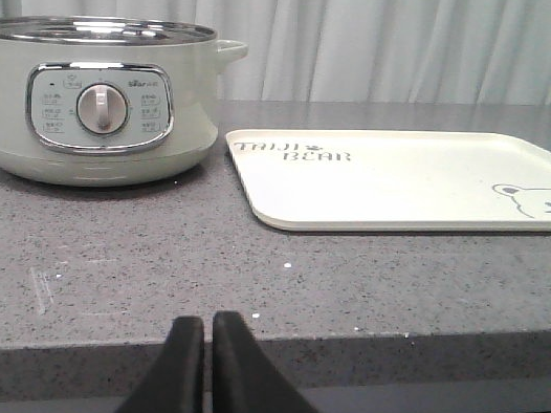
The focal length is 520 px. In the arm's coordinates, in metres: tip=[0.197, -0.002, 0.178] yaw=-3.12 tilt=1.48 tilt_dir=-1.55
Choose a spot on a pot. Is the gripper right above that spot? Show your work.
Pot: pixel (88, 101)
Where the gripper would land: below the image
Error right in the image ≈ -0.086 m
Error up in the image ≈ 0.320 m
Image right, in the arm's axes = (cos(yaw), sin(yaw)) = (cos(-3.12), sin(-3.12)) = (-1.000, -0.022)
Image up, in the arm's axes = (-sin(yaw), cos(yaw)) = (0.022, -1.000)
Move = error right × image right + error up × image up = -0.086 × (-1.000, -0.022) + 0.320 × (0.022, -1.000) = (0.093, -0.318) m
Target = tip + move = (0.197, -0.002) + (0.093, -0.318) = (0.290, -0.320) m
Length of the move = √(0.093² + (-0.318)²) = 0.331 m
Lined up (within 0.02 m)? 0.331 ≥ 0.02, so no
